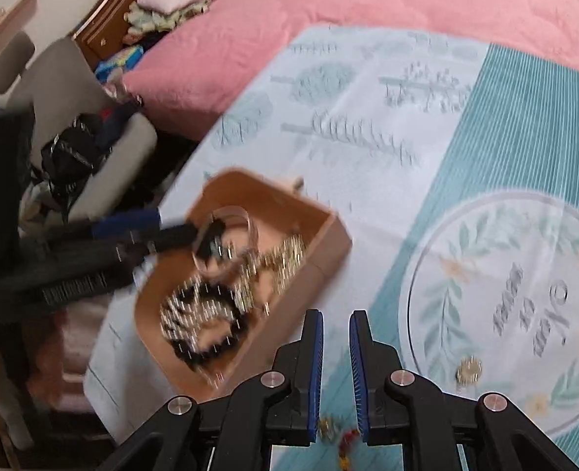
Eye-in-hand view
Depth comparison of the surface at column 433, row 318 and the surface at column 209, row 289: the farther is the surface at column 209, row 289.
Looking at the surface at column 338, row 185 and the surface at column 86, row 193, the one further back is the surface at column 86, row 193.
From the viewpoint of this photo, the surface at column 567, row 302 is 14.9 cm away.
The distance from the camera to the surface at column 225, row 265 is 25.9 cm.
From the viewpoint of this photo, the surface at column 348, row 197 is 26.1 cm away.
